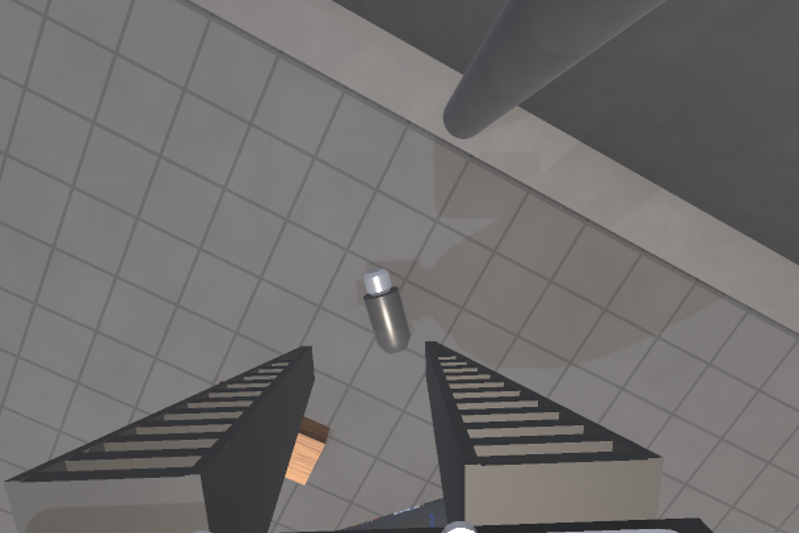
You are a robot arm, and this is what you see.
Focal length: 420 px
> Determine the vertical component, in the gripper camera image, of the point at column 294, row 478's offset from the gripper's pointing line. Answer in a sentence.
It's 12.8 centimeters down.
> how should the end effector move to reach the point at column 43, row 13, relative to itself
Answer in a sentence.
It needs 18.4 centimeters left, 15.0 centimeters up and 12.9 centimeters forward.
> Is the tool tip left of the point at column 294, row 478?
No
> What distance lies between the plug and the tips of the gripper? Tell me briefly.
About 10.7 centimeters.
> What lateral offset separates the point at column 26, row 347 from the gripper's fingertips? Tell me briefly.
About 23.3 centimeters left.
